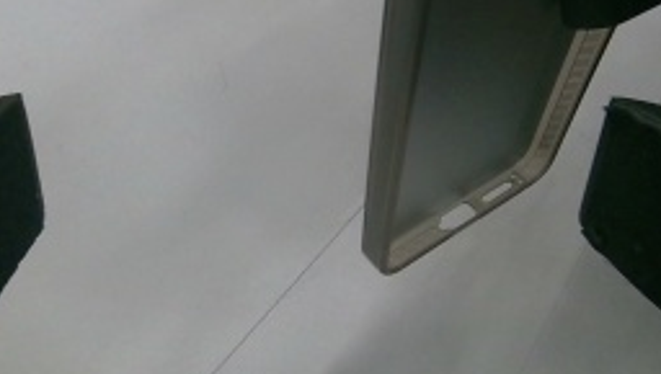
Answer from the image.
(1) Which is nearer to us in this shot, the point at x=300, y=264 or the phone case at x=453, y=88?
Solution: It's the phone case at x=453, y=88.
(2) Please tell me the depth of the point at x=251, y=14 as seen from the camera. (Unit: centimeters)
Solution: The camera is 31.0 centimeters from the point at x=251, y=14.
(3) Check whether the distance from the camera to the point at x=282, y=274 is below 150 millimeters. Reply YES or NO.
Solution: NO
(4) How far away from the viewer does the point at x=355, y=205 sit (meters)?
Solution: That's 0.259 meters.
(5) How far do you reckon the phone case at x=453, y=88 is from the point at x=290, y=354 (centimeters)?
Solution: Somewhere around 12.0 centimeters.
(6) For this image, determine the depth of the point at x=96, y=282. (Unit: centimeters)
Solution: 20.9 centimeters, roughly.
